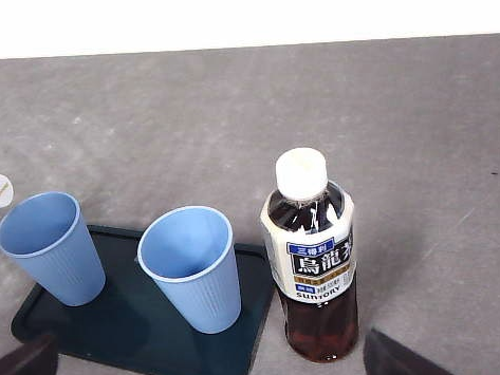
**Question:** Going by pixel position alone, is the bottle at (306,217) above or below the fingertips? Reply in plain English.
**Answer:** In the image, the bottle at (306,217) is above the fingertips.

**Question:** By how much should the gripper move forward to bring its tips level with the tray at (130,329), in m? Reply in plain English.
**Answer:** Moving straight along its axis, the tool tip reaches the level of the tray at (130,329) after 0.309 meters.

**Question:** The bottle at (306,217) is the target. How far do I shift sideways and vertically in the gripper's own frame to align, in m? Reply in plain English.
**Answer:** Aligning the claw with the bottle at (306,217) in the tool frame takes 0.060 meters to the right and 0.028 meters down.

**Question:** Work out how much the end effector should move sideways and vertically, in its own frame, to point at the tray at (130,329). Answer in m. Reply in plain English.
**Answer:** The sideways and vertical offset from the gripper's axis to the tray at (130,329) is 0.081 meters to the left and 0.193 meters down.

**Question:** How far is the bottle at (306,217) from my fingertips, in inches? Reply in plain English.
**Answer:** The distance separating the bottle at (306,217) from the fingertips is 7.5 inches.

